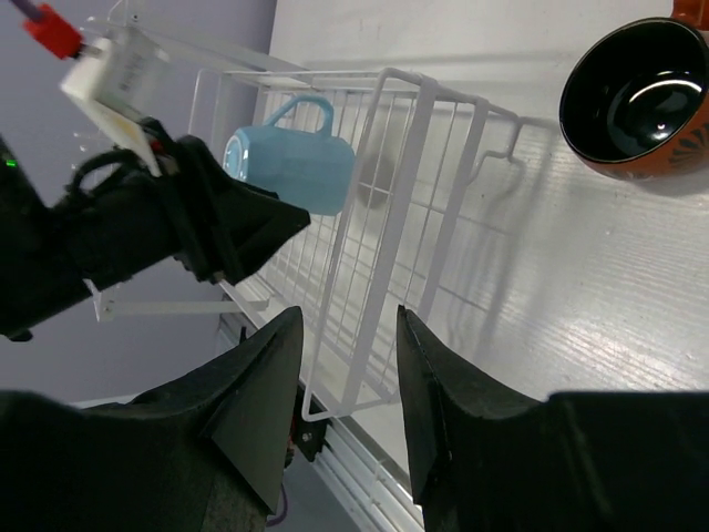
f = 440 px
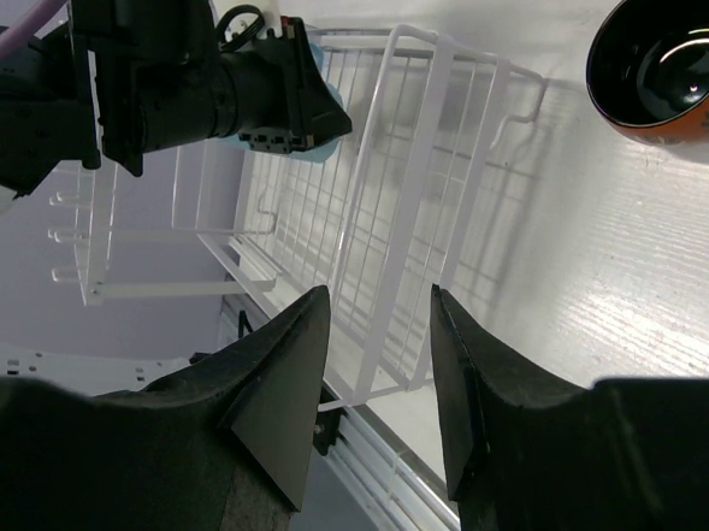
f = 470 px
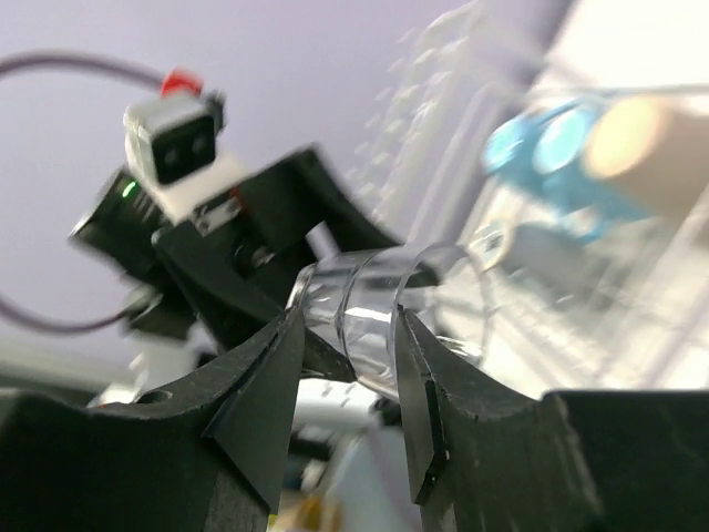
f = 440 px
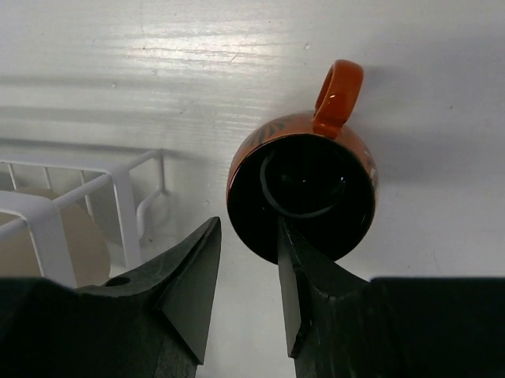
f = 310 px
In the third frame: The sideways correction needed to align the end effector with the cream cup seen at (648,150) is 182 mm to the right.
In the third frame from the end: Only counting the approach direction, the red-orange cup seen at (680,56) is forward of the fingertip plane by 161 mm.
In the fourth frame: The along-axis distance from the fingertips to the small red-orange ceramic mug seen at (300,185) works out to 45 mm.
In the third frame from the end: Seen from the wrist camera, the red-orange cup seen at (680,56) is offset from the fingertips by 161 mm to the right.
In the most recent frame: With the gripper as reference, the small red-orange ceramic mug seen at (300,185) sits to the right.
